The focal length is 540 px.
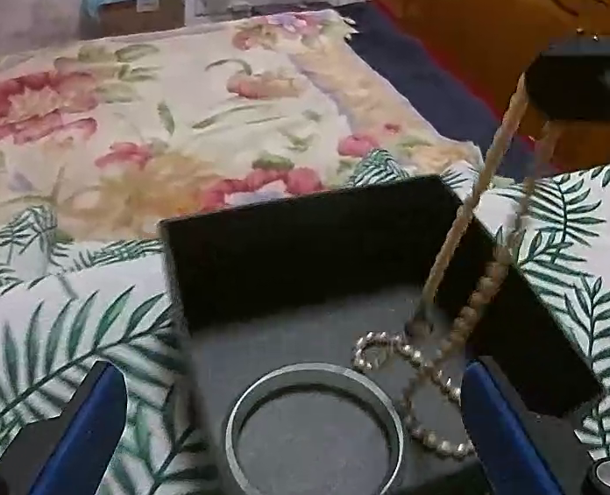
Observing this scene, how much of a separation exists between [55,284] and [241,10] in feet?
6.36

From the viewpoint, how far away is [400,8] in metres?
1.97

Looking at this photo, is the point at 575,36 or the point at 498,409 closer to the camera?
the point at 498,409

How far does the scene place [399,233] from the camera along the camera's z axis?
9.73 inches

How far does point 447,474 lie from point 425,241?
132mm

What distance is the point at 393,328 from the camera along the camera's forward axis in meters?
0.25

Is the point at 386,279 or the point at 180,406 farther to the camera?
the point at 386,279

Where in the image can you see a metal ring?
[316,440]

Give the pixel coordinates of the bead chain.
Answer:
[486,291]

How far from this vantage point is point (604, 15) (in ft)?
3.82

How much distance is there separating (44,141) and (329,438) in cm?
83.4

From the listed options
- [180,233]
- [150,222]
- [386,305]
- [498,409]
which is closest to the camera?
[498,409]

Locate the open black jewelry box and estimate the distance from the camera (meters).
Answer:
(296, 244), 0.231 meters

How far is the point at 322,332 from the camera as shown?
0.24 metres

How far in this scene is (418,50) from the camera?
1.19m

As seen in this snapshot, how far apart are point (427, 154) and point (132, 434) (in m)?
0.76

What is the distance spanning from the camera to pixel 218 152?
84.0 centimetres

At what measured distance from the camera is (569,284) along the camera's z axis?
274 mm

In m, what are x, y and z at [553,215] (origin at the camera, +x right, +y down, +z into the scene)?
(0.156, -0.019, 0.313)

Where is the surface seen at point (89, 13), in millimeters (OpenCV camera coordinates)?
(-752, -814, 1653)
